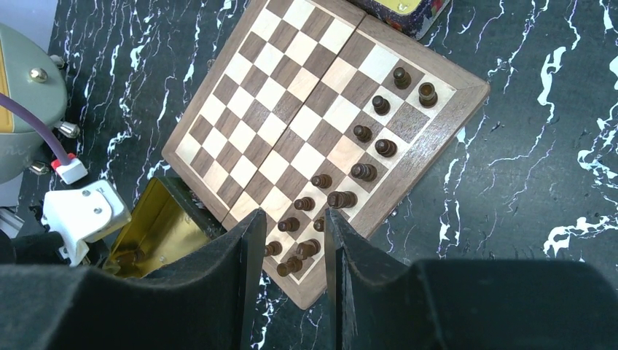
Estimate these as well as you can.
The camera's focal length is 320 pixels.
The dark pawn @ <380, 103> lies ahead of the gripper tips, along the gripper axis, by 15 centimeters.
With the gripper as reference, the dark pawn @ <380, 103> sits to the right.
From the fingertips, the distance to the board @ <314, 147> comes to 20 centimeters.
